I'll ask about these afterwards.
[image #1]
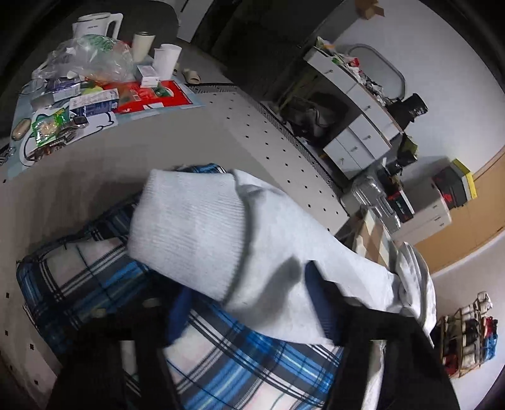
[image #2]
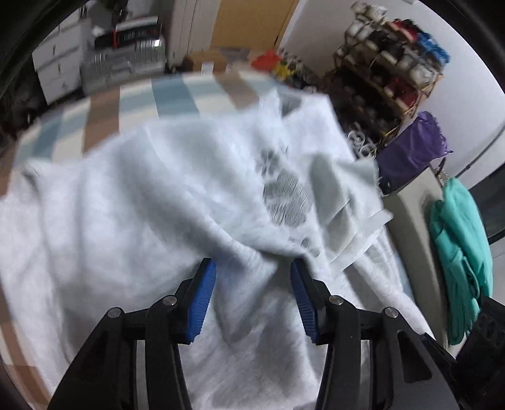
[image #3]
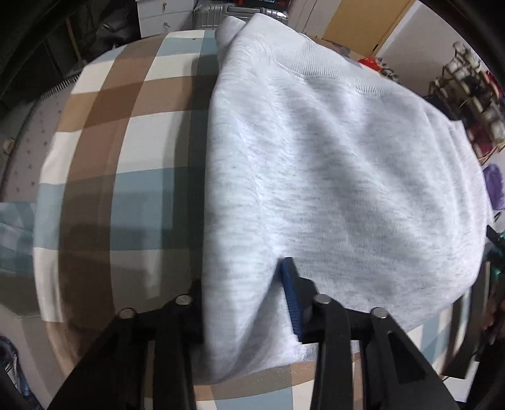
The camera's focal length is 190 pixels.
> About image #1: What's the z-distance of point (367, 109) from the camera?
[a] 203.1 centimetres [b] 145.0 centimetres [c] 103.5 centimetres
[c] 103.5 centimetres
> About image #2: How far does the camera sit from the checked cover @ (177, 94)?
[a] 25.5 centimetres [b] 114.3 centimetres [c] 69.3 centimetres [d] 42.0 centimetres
[a] 25.5 centimetres
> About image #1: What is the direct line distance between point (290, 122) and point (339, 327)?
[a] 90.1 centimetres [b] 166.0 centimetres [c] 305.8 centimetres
[b] 166.0 centimetres
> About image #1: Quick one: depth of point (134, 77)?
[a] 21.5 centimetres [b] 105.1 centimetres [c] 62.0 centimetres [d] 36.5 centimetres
[d] 36.5 centimetres
